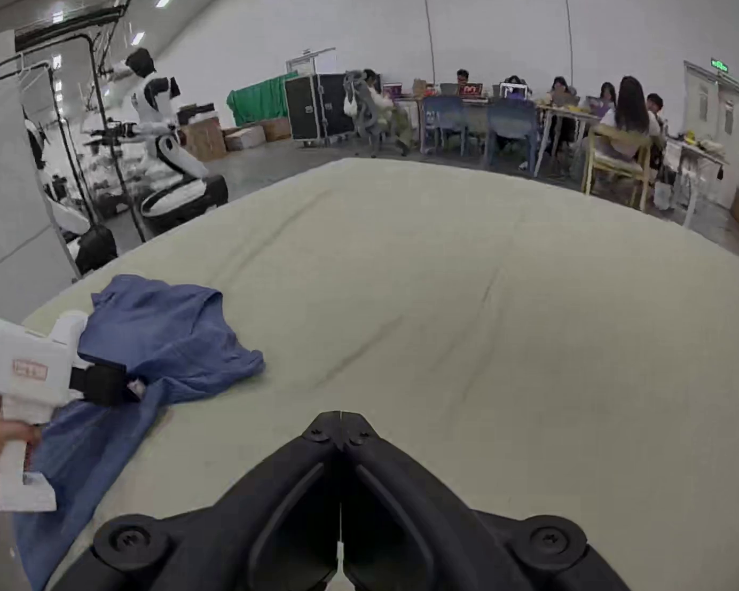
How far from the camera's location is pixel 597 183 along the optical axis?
95.15 inches

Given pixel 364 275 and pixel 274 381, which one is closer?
pixel 274 381

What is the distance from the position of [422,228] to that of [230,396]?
50.3cm

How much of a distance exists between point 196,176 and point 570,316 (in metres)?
2.600

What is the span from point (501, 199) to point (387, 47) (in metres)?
6.350

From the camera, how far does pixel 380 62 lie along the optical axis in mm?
5226

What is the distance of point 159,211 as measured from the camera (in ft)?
6.028

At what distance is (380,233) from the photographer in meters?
0.636

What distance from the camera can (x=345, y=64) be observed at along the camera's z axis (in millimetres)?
5657

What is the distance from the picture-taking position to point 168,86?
149.6 centimetres

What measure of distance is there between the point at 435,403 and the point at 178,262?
2.086 ft

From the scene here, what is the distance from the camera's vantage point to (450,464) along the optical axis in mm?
252

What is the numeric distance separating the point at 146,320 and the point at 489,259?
2.035 feet

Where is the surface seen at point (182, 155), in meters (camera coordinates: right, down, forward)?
(-1.444, -1.108, 1.908)

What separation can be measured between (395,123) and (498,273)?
12.571 ft

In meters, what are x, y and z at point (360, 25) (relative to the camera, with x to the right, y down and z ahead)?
(-0.041, -5.799, 4.858)

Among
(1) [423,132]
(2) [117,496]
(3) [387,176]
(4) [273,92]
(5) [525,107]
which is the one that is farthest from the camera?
(4) [273,92]

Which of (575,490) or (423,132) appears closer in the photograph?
(575,490)

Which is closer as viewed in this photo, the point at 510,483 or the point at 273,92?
the point at 510,483

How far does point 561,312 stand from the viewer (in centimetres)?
40.0

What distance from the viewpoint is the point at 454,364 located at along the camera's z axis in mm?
346

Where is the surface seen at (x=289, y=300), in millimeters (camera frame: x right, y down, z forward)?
(-125, 8, 467)

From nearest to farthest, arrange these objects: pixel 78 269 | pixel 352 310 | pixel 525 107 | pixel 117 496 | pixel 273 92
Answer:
1. pixel 117 496
2. pixel 352 310
3. pixel 78 269
4. pixel 525 107
5. pixel 273 92
